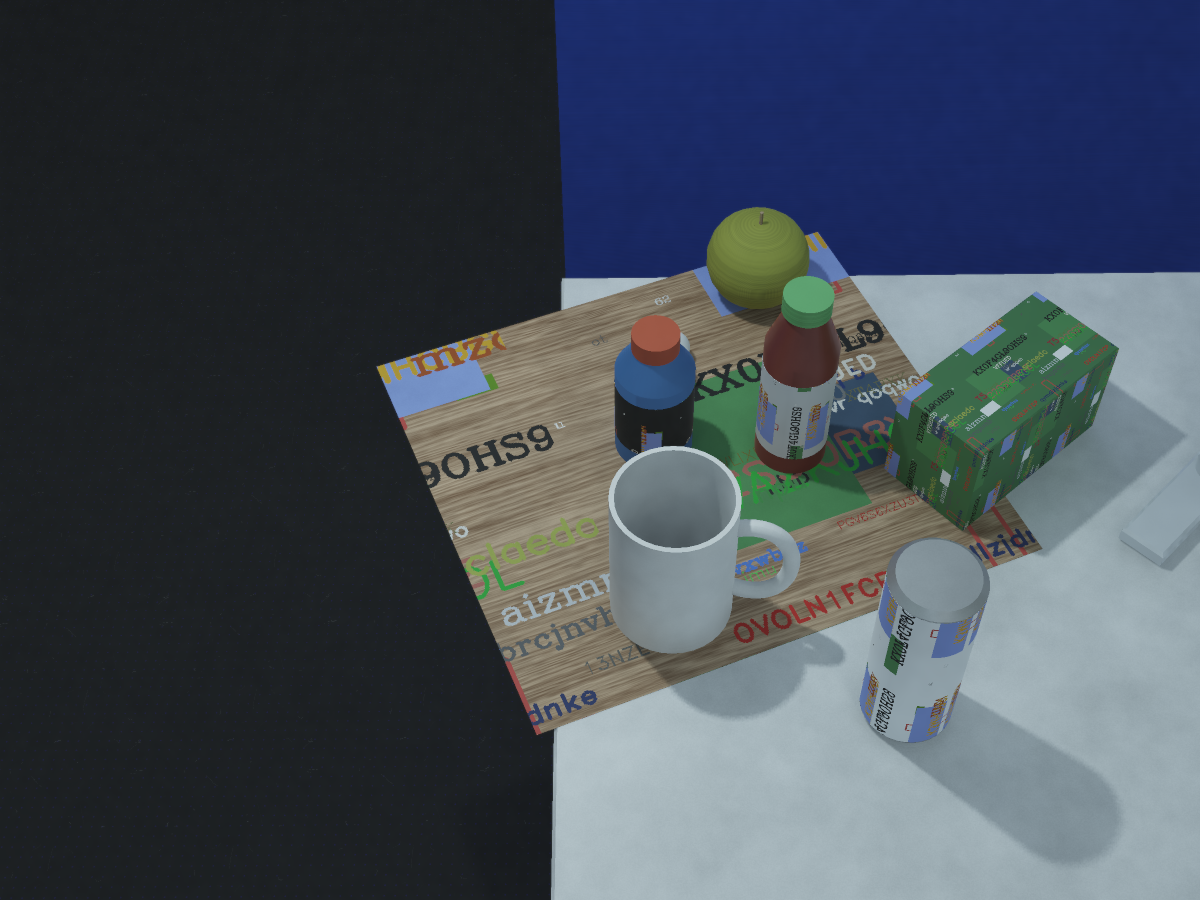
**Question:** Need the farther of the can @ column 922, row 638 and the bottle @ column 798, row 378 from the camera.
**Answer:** The bottle.

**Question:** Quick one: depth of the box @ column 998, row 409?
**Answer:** Around 0.985 m.

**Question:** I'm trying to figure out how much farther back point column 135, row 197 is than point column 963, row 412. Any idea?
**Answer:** Around 1.193 m.

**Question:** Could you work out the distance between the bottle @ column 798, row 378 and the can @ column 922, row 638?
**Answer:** Around 0.202 m.

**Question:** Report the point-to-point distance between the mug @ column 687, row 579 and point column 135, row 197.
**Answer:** Around 1.487 m.

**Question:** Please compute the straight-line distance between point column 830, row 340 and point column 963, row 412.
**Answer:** Around 0.092 m.

